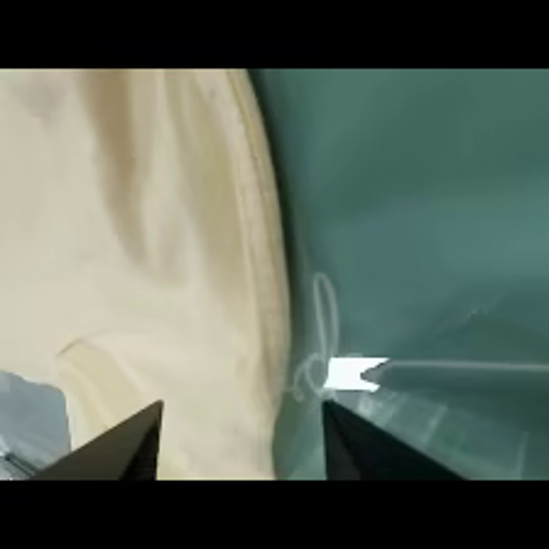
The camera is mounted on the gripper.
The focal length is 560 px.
Depth estimate for pixel (312,356), please. I need it in inches. Just the number. Answer: 7.4
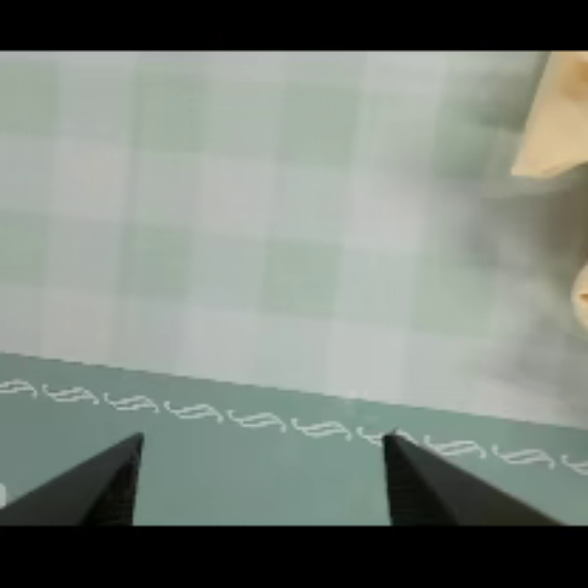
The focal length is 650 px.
Depth estimate for pixel (303,185), please. I need it in inches. Just the number. Answer: 13.5
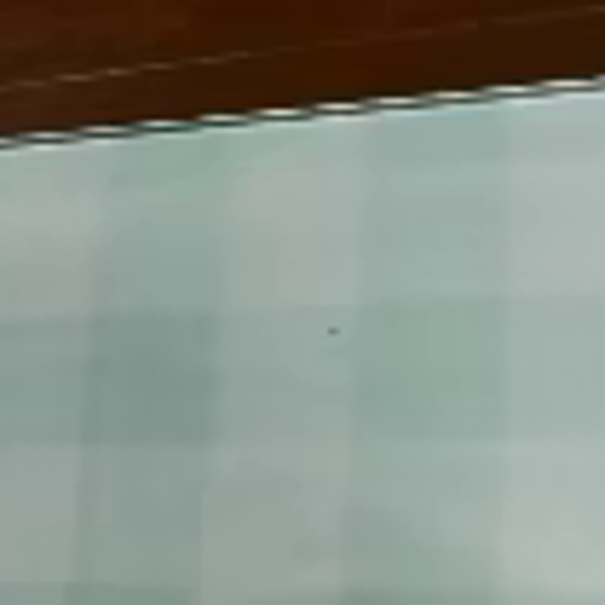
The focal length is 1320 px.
Depth estimate for pixel (573,584), please. I need it in inches. Just the number. Answer: 12.8
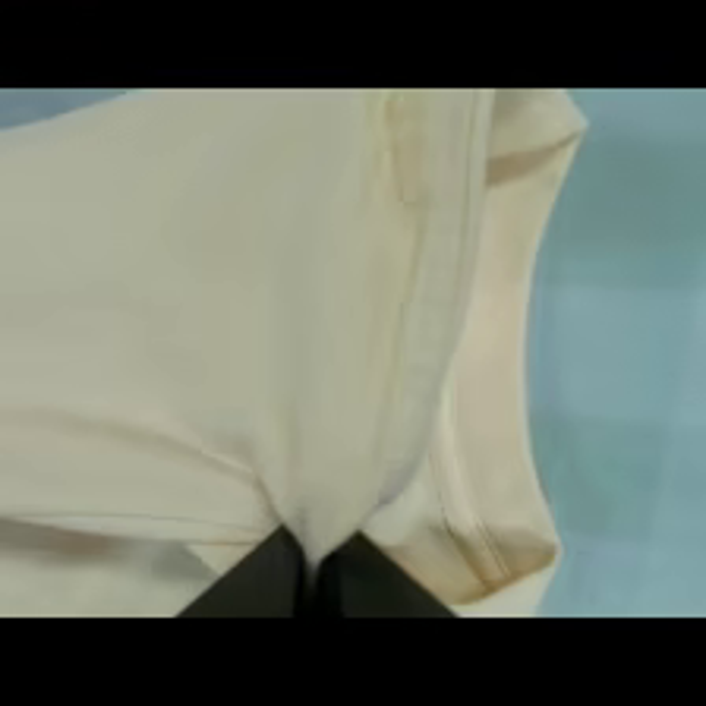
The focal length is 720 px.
Depth estimate for pixel (590,584), please. I need it in inches. Just the number. Answer: 9.5
